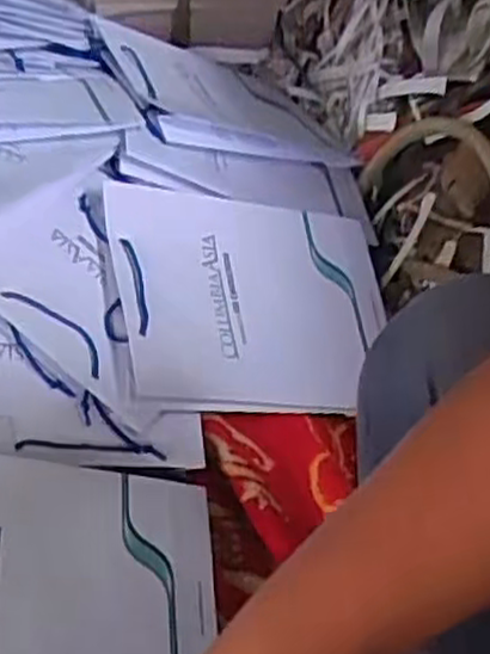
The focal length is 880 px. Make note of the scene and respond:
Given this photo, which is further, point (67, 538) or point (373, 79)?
point (373, 79)

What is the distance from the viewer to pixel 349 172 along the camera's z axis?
3.830 ft

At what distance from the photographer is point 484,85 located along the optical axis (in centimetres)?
111.9

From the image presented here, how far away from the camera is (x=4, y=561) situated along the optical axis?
0.732 metres

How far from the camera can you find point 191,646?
779 mm

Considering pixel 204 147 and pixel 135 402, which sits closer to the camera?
pixel 135 402

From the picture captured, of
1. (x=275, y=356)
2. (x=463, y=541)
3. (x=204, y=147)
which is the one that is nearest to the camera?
(x=463, y=541)

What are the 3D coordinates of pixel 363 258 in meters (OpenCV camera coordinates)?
(0.143, -0.081, 1.071)

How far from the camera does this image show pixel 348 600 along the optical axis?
0.367m

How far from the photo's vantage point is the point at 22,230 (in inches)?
35.44

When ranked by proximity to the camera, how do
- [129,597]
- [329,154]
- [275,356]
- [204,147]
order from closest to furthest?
[129,597]
[275,356]
[204,147]
[329,154]

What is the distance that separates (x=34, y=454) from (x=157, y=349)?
0.511 ft

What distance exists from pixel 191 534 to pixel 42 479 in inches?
6.01

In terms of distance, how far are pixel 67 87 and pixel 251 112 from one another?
0.253 m

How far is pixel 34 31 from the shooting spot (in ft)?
3.477

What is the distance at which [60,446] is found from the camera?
0.832m

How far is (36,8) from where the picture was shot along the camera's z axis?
43.80 inches

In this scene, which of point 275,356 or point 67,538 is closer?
point 67,538

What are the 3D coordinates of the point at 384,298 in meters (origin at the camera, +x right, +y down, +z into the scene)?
(0.172, -0.034, 1.094)

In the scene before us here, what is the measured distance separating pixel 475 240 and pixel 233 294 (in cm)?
32.6

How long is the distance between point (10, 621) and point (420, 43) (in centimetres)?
90.7

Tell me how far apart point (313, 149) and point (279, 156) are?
72mm

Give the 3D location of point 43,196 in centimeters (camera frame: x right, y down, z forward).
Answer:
(-21.0, -13.5, 93.5)
